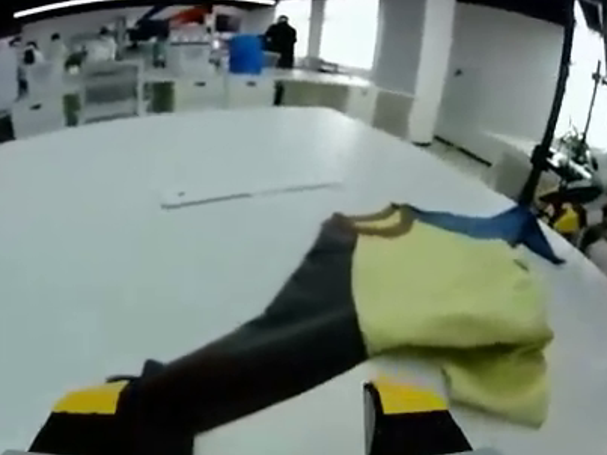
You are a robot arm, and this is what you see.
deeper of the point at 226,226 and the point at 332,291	The point at 226,226
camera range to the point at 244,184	47.4 cm
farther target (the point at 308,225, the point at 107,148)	The point at 107,148
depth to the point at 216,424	16.8 cm
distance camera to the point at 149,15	449.2 cm
